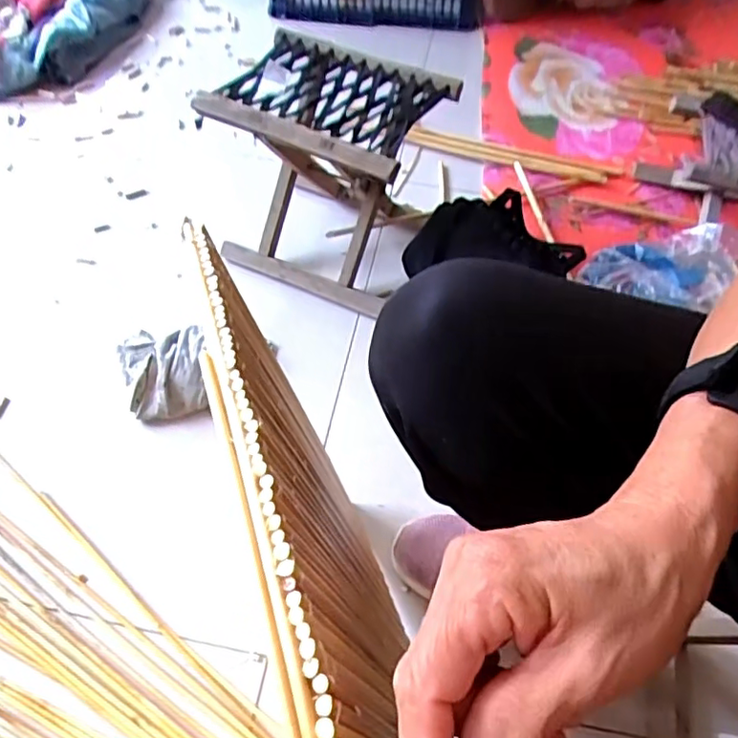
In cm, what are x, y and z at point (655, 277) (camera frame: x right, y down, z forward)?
(40.6, -13.0, 85.6)

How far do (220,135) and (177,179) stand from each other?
10.3 centimetres

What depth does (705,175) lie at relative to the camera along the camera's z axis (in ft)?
2.807

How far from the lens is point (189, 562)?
660mm

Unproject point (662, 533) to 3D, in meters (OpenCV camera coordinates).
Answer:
(0.106, 0.059, 0.218)

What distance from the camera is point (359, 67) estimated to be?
77.4 centimetres

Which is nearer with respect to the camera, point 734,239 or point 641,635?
point 641,635

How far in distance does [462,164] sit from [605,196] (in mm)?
264

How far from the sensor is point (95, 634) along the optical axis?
0.621m

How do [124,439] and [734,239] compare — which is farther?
[734,239]

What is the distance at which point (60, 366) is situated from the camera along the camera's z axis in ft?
2.646

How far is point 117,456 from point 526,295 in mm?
583

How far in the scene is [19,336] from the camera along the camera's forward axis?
2.719 feet

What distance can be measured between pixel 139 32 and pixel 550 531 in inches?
53.29

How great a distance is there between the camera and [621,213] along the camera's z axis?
41.44 inches

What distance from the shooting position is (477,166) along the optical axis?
1.128 meters

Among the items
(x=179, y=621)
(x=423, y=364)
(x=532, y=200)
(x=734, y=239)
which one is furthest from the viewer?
(x=532, y=200)

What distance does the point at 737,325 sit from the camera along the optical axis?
0.289 metres

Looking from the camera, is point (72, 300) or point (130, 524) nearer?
point (130, 524)

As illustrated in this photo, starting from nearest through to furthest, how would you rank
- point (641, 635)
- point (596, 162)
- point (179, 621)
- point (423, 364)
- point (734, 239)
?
point (641, 635), point (423, 364), point (179, 621), point (734, 239), point (596, 162)

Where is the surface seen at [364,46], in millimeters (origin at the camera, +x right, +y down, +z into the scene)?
(-9, -648, 1212)

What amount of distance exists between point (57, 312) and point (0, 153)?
38.9 cm

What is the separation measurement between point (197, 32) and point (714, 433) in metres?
1.305
